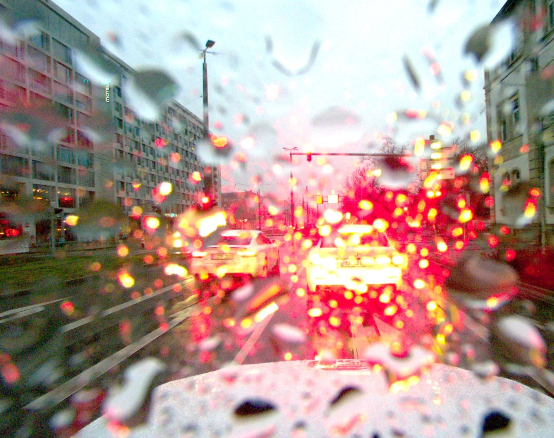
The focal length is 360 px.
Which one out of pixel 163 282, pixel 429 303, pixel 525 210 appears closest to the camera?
pixel 429 303

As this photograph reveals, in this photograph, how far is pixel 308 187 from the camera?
238 feet

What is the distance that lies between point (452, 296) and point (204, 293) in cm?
556

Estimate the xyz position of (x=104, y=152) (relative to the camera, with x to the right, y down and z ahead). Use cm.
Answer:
(-2902, -1124, 6775)

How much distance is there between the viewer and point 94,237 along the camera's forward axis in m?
65.9

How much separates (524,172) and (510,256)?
1032 centimetres

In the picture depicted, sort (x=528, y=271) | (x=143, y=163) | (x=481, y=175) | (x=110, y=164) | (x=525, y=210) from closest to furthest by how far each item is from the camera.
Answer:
(x=528, y=271) → (x=525, y=210) → (x=481, y=175) → (x=110, y=164) → (x=143, y=163)

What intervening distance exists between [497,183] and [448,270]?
56.9 feet

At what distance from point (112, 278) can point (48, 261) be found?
10852mm

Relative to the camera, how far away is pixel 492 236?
1998 centimetres

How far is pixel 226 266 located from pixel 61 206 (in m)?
22.1

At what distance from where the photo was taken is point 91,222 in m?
65.4

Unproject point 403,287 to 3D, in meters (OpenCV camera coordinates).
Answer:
(2.19, 1.17, 5.93)

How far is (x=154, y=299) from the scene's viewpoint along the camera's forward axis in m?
8.05

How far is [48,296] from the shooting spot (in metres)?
9.05

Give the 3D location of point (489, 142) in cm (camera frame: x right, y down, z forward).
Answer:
(1109, -395, 1728)

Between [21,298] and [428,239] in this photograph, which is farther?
[21,298]

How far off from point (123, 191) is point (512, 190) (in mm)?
66516

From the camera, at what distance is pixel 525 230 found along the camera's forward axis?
16305mm

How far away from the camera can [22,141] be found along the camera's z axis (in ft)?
174

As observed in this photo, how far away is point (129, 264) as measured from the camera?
1488cm

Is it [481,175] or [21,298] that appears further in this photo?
[481,175]

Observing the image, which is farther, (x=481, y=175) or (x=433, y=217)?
(x=481, y=175)
